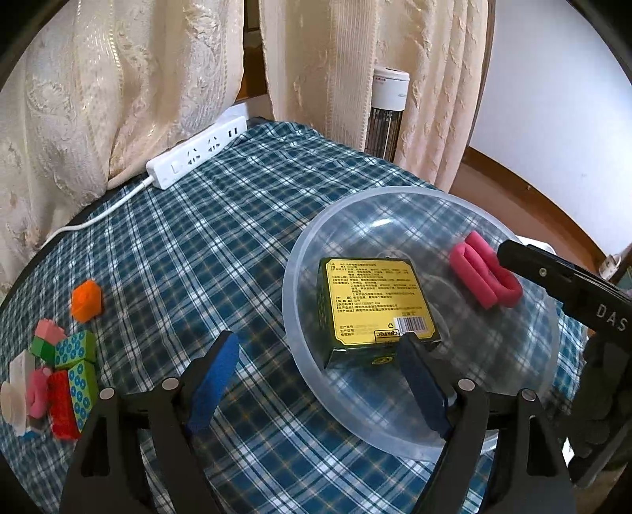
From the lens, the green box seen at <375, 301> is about 135 mm away.
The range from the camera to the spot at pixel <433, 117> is 824 mm.
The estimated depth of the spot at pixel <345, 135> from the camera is 469 mm.
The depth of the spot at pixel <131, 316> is 166 mm.
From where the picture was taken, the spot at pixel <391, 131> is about 529 mm away.
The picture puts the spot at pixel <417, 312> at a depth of 133 mm.
